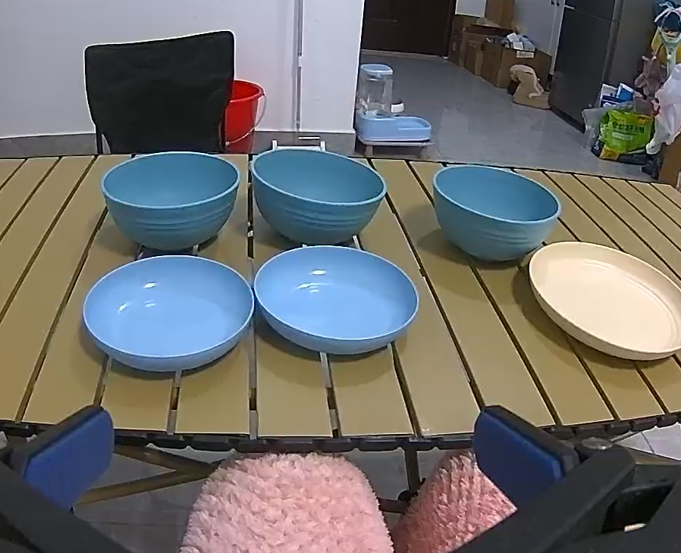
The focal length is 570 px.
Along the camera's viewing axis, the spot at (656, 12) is 2.46 meters out.
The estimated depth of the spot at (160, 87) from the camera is 1.18 meters.
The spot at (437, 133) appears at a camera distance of 2.58 meters.
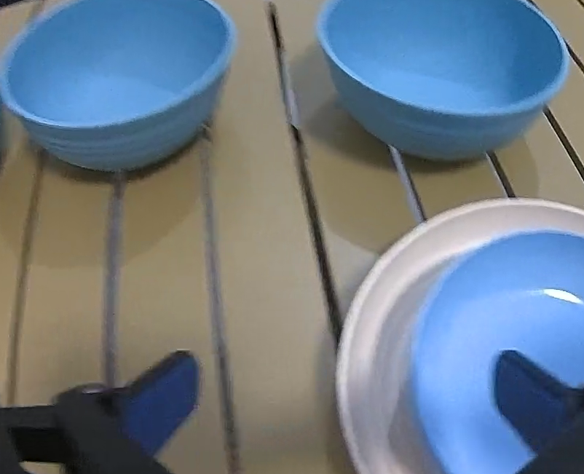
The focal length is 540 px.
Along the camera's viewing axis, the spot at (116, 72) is 0.37 meters out.
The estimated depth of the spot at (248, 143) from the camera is 0.35 meters.
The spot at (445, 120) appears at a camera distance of 0.26 meters.
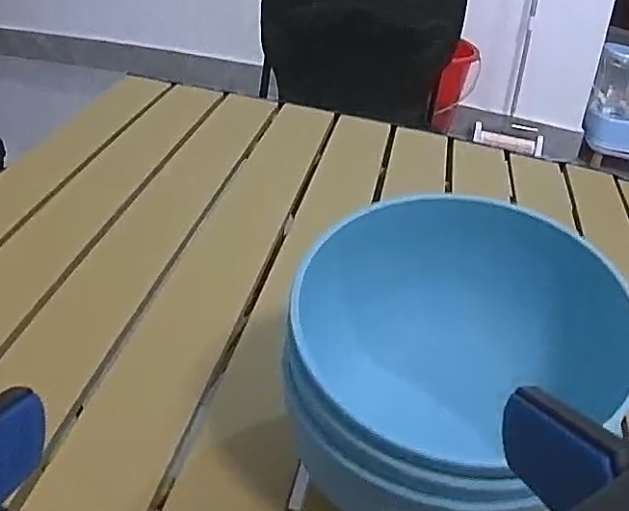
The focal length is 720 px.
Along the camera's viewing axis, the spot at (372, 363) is 0.35 meters out.
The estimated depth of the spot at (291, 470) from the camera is 0.34 meters.
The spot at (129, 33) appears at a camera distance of 2.06 meters.
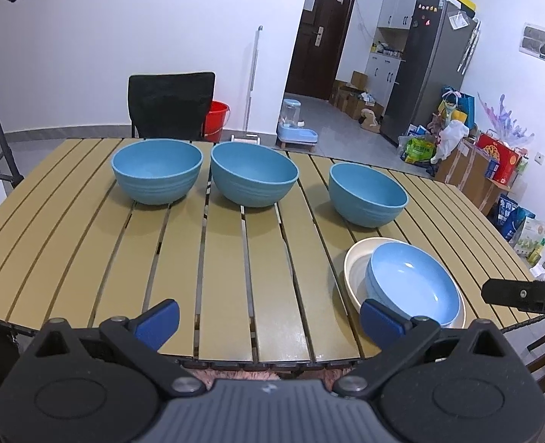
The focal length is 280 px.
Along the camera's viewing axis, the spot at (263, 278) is 0.35 meters out.
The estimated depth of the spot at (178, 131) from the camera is 1.09 meters.
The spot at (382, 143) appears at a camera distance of 2.84 meters.
